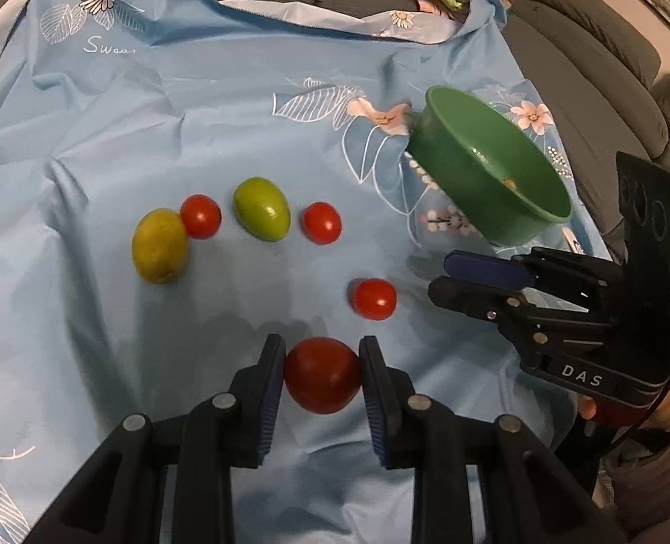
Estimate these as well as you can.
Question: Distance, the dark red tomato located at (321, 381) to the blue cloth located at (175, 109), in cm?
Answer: 23.1 cm

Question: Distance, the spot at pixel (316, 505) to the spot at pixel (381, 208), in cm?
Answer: 22.1 cm

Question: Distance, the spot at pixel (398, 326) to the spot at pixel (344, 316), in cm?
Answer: 3.9 cm

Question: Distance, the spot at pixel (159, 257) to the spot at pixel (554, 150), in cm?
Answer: 77.1 cm

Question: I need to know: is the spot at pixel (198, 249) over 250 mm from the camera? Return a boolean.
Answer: false

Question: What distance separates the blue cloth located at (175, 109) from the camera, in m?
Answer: 0.196 m

